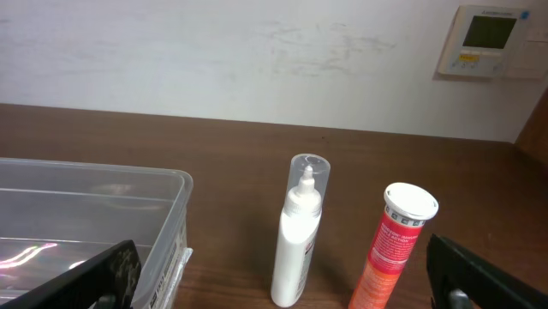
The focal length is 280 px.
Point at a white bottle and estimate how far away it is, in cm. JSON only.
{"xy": [301, 213], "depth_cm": 21.4}
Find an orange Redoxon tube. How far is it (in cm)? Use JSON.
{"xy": [412, 205], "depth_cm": 18.1}
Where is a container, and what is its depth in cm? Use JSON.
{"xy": [79, 206], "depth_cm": 27.7}
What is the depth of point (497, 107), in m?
0.589
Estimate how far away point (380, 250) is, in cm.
20.2
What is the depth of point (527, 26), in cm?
50.5
